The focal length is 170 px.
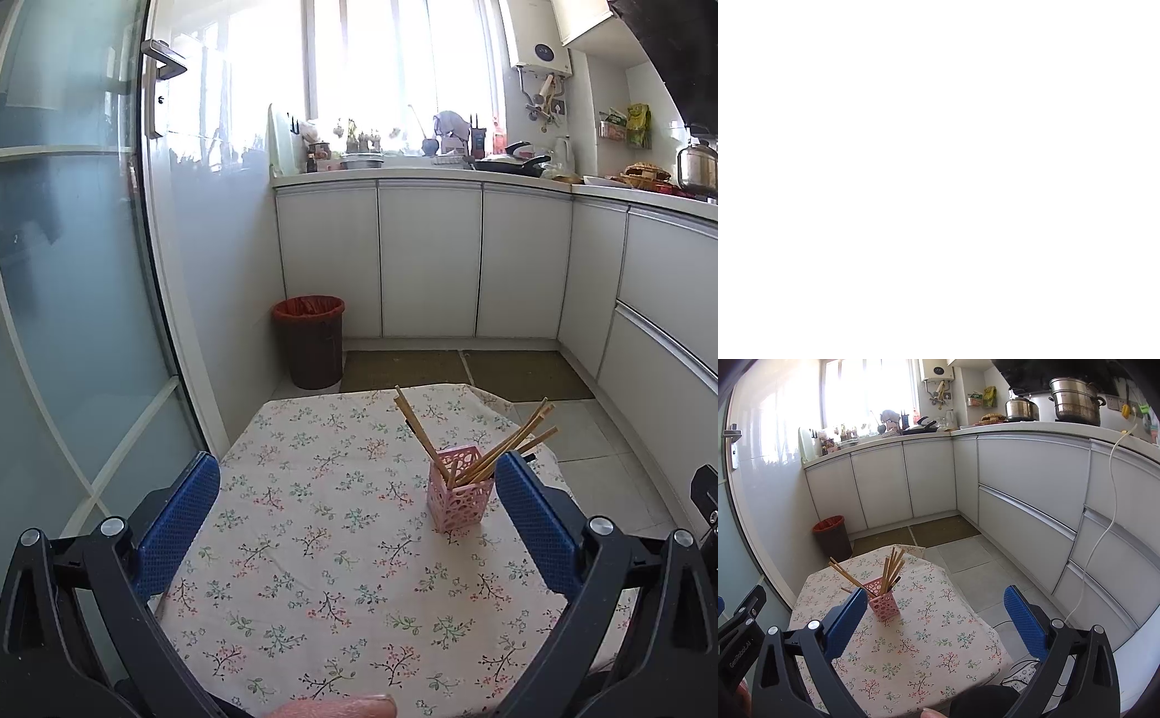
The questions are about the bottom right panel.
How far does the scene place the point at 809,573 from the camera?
0.86 m

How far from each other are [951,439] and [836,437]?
1222 millimetres

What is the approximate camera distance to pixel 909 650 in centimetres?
36.0

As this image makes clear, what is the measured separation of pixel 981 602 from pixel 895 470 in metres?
1.09

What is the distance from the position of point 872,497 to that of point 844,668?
1209 mm

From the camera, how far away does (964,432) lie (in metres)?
0.96

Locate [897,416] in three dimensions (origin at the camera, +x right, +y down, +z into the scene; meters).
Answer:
(-0.373, -1.212, 1.292)

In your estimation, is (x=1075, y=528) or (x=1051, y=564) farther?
(x=1051, y=564)

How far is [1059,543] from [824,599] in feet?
3.05

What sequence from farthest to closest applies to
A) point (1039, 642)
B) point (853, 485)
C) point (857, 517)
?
point (857, 517) > point (853, 485) > point (1039, 642)

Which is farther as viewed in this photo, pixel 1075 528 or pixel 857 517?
pixel 857 517

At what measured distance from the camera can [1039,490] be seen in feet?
1.92

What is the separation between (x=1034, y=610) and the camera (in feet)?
0.26

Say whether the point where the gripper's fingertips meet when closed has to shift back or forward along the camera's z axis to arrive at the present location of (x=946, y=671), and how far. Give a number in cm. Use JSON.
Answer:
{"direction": "forward", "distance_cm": 17.7}

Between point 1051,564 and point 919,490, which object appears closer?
point 1051,564

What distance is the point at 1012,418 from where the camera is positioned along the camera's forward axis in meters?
0.79

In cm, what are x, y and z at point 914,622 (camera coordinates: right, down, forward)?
(-6.0, 22.7, 43.5)

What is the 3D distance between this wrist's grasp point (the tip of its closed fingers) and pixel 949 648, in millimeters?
324

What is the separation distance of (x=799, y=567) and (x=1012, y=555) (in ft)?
4.13

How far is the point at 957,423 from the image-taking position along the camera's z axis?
151.1 centimetres

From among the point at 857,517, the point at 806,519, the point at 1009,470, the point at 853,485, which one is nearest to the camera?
the point at 1009,470

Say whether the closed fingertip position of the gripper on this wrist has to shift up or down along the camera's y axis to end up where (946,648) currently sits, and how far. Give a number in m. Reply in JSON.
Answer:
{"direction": "down", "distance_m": 0.227}

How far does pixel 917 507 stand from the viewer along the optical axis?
1.43m

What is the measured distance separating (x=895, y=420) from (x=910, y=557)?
140.4 cm

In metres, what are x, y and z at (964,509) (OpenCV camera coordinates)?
(0.232, -0.271, 1.399)

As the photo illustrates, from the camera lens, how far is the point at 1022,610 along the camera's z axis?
0.285 ft

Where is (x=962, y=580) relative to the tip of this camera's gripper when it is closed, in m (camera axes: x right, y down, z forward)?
(0.142, 0.177, 0.783)
